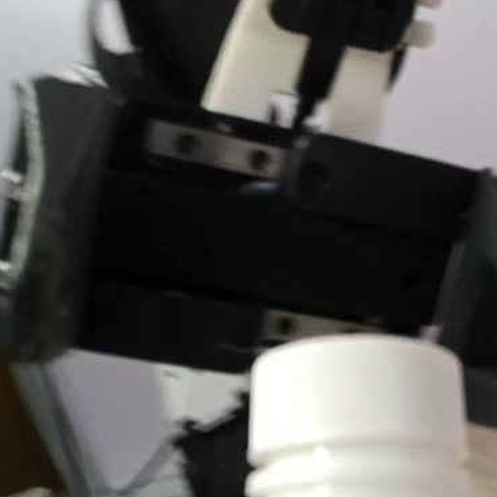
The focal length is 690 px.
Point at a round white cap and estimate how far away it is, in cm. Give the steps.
Pixel: (345, 387)
Edge pixels: (252, 401), (462, 392)
Size in the image = sqrt((462 - 252)^2 + (401 - 392)^2) = 210 px
Real size: about 2.6 cm
Distance from the camera = focal length * real size / size in the image = 690 * 2.6 / 210 = 8.5 cm
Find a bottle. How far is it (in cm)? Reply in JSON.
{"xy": [357, 451], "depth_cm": 7.4}
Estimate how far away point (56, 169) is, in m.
0.121
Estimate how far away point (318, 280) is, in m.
0.186
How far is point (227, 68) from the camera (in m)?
0.186
